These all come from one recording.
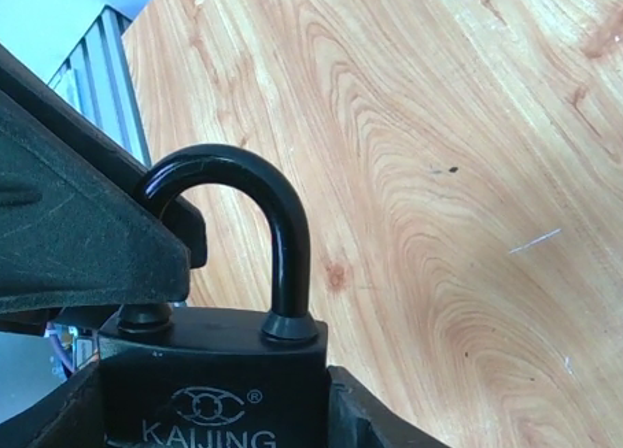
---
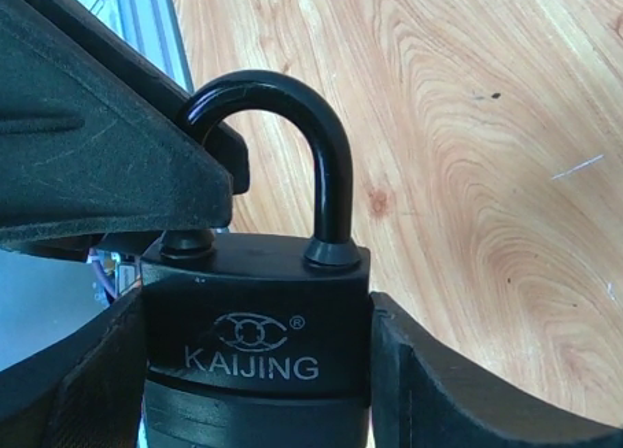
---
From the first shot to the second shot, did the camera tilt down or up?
Down
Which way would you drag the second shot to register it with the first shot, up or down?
Down
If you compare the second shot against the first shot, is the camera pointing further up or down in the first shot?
Up
